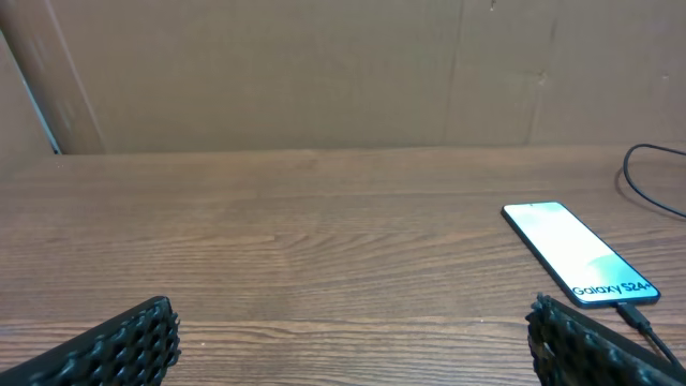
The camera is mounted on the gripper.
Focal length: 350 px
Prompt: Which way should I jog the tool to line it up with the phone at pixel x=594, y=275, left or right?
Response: Right

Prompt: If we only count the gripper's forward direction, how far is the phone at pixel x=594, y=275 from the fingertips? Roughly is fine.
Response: 0.19 m

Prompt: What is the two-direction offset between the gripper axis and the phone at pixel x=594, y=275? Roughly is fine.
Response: Right 0.24 m, down 0.14 m

